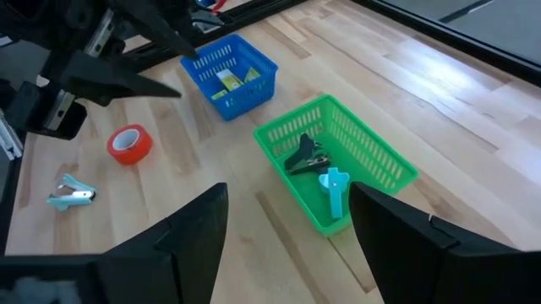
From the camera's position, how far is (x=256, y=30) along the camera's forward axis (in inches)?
23.96

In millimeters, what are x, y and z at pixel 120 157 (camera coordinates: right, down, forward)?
(-220, 10, 406)

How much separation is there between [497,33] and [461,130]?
2134 mm

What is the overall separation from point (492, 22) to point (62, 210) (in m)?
2.623

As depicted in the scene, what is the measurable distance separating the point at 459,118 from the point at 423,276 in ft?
1.234

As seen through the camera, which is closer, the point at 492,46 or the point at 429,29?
the point at 492,46

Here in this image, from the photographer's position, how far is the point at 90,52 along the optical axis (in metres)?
0.212

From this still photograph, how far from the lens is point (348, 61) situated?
482mm

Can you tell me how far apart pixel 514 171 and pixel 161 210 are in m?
0.419

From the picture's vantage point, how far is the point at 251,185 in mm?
355

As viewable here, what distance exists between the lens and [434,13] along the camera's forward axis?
6.866 ft

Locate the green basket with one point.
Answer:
[338,172]

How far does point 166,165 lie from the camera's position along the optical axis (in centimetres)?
40.1

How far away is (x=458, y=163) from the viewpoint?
32.3cm

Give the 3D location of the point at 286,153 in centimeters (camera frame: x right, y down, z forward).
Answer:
(2.4, 0.3, 37.0)

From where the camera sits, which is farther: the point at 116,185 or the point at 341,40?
the point at 341,40

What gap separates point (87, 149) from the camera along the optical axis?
0.454 metres

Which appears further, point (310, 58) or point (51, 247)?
point (310, 58)
